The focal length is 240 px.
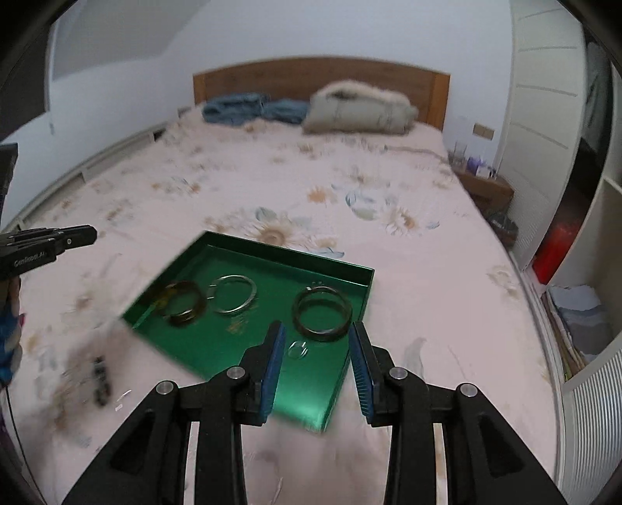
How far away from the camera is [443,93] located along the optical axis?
3.474 ft

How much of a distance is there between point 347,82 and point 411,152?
542 mm

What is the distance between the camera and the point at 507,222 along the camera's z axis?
106.6cm

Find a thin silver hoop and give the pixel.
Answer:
[232,299]

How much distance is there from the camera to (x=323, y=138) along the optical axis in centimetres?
99.1

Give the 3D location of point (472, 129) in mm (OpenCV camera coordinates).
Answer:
(1080, -932, 1198)

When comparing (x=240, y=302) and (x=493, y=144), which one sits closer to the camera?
(x=240, y=302)

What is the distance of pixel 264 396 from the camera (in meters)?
0.071

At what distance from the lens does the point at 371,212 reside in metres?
0.510

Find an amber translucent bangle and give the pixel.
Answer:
(182,303)

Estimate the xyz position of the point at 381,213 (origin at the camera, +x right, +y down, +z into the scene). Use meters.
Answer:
(0.144, -0.114, 0.511)

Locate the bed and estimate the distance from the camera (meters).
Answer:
(272,187), 0.596 meters

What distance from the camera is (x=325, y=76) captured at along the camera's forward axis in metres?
1.190

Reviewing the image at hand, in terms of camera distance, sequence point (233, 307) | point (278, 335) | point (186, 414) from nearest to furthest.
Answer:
point (186, 414) < point (278, 335) < point (233, 307)

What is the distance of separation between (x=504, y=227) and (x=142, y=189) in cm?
174.1

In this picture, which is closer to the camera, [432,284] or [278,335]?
[278,335]

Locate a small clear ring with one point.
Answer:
[297,349]

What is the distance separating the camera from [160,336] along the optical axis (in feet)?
0.881

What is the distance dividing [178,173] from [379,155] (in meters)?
0.774

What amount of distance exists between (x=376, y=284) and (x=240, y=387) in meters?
0.301

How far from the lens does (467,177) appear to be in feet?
3.585

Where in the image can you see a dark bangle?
(322,314)
